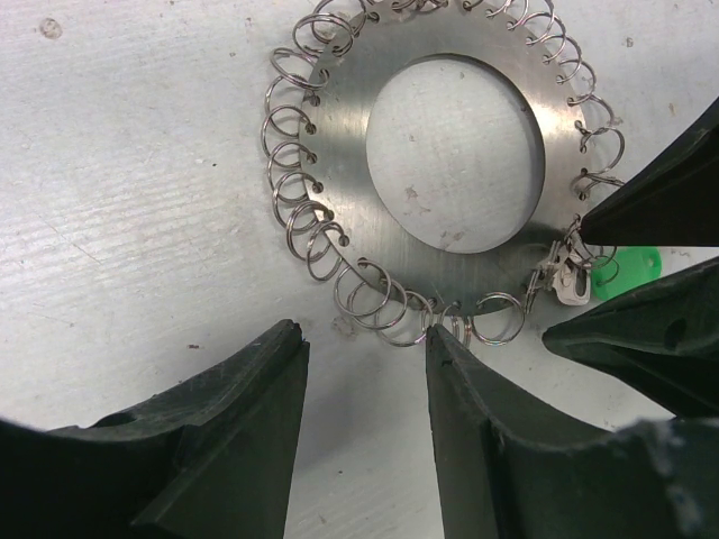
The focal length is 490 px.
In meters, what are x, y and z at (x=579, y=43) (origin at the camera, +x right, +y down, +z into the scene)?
(0.109, -0.112, 0.236)

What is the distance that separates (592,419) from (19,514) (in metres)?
0.240

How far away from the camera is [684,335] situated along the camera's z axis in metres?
0.115

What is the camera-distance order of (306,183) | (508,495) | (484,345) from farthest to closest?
1. (484,345)
2. (306,183)
3. (508,495)

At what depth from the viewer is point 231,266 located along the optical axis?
180mm

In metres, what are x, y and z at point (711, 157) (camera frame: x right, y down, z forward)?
(0.112, -0.036, 0.149)

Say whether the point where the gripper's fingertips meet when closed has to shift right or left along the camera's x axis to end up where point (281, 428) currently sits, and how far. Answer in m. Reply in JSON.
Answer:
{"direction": "left", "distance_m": 0.020}

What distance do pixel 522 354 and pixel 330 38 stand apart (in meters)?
0.158

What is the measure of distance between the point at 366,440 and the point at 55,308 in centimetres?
12.1

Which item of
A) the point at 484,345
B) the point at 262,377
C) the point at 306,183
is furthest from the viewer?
the point at 484,345

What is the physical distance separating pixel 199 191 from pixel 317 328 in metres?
0.067

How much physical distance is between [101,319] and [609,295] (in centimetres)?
21.7

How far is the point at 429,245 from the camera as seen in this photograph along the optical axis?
0.674 feet

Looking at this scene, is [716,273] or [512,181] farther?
[512,181]

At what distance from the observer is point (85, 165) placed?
0.167 metres

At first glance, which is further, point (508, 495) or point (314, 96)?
point (314, 96)

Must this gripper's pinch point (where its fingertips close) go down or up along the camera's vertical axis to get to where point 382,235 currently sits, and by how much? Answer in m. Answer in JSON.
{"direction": "up", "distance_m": 0.033}

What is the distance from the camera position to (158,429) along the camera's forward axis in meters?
0.067

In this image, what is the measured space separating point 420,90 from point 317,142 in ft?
0.172

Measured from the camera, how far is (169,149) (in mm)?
175

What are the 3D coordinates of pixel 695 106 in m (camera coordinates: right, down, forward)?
(0.187, -0.091, 0.260)

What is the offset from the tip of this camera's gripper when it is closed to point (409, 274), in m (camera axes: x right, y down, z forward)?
(0.020, -0.017, 0.052)

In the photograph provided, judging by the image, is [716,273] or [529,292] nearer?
[716,273]

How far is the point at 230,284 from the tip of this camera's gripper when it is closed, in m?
0.058

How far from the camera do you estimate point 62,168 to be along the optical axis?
16.5cm

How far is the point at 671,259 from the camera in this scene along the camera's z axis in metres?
0.248

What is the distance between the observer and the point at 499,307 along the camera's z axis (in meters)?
0.212
